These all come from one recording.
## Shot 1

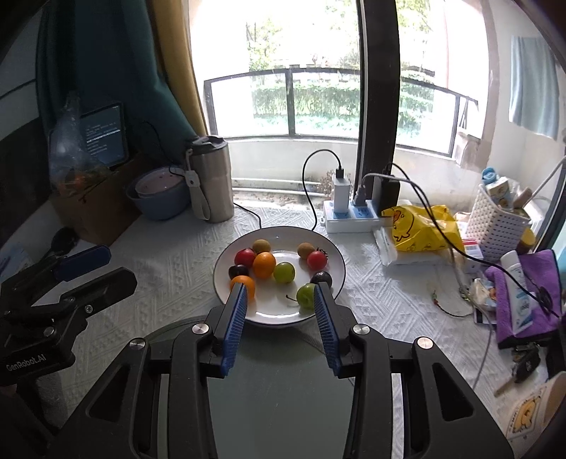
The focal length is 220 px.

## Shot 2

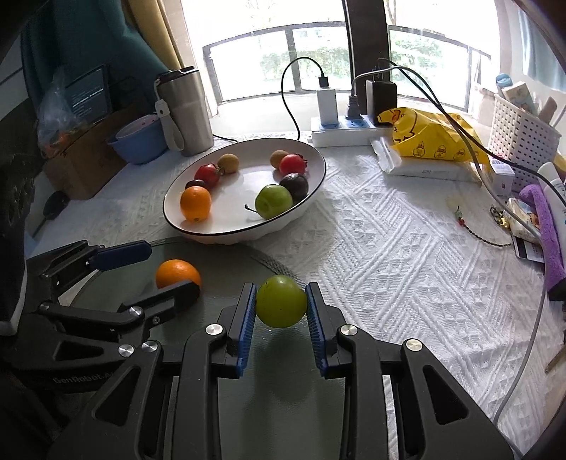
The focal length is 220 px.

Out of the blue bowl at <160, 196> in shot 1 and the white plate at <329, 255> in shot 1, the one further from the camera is the blue bowl.
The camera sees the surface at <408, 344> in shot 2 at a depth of 6 cm.
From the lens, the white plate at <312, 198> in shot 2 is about 18 cm away.
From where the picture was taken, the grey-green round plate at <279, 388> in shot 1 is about 18 cm away.
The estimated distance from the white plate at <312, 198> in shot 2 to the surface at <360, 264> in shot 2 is 7 cm.
